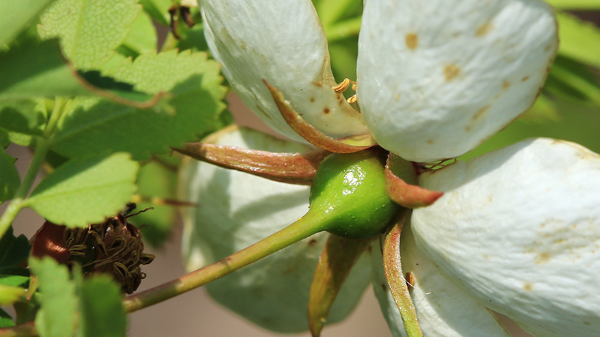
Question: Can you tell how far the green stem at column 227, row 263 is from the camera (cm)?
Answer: 8.0 cm.

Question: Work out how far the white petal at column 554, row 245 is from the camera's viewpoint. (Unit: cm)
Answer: 7.7 cm.

